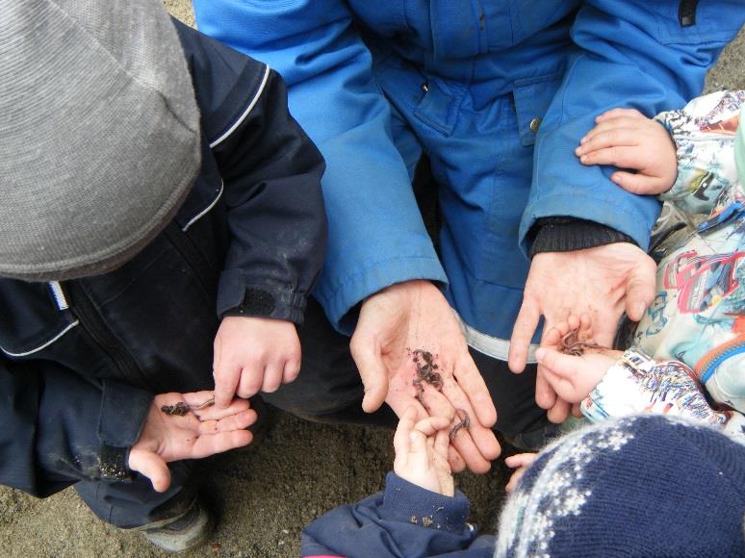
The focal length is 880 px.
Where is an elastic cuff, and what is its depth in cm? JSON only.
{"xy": [572, 235], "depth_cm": 68.3}
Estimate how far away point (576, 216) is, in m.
0.67
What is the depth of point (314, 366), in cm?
76.2
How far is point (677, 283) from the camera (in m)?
0.66
